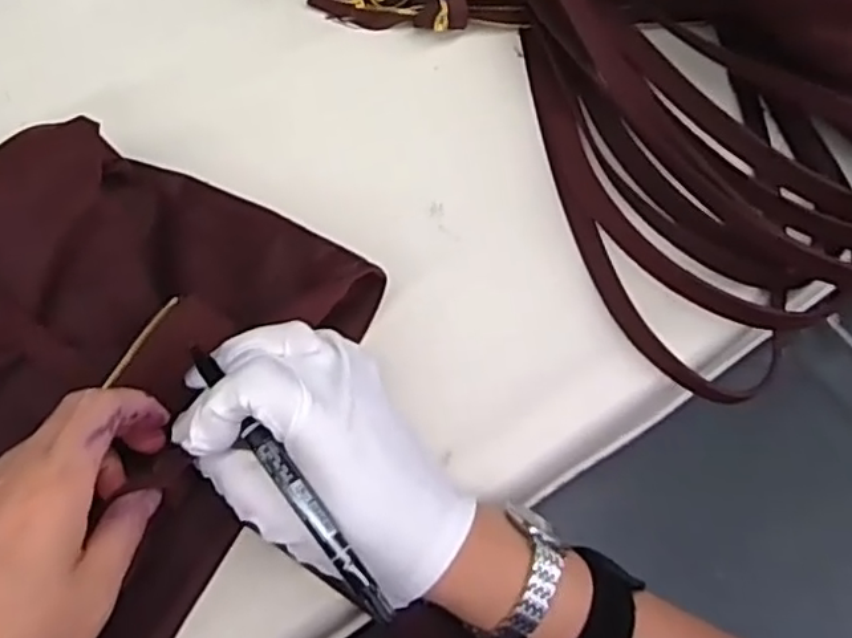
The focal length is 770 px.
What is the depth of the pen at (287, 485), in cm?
31.4
